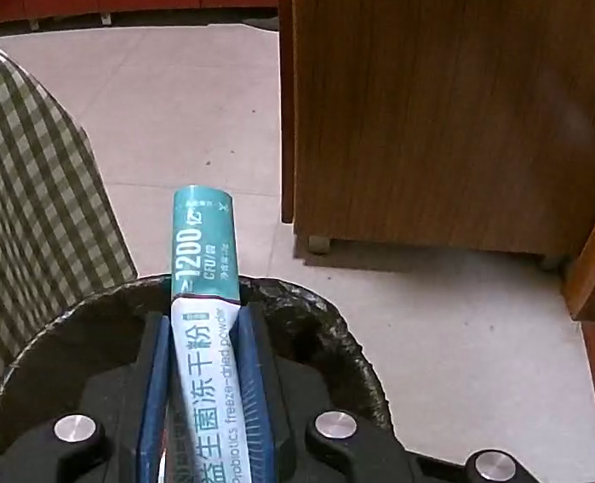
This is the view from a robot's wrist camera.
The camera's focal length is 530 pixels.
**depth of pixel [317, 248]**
I'd say 946 mm.

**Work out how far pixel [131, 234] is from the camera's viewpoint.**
1006 mm or so.

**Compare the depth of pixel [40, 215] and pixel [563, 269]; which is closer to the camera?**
Closer: pixel [40, 215]

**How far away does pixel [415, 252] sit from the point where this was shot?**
972 mm or so.

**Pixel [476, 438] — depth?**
About 711 mm from the camera.

